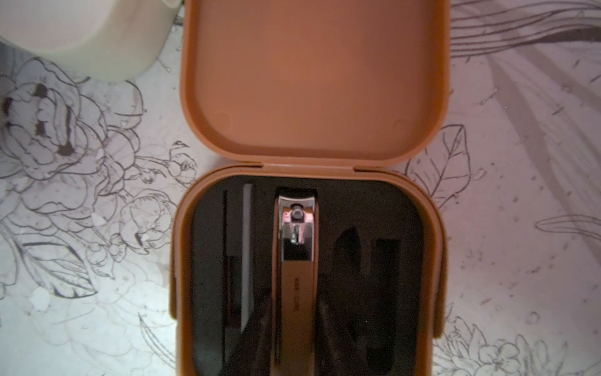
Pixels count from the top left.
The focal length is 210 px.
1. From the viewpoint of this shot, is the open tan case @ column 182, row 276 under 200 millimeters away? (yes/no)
Yes
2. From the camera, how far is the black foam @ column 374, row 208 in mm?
90 millimeters
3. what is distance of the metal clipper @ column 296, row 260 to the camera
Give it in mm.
82 millimeters
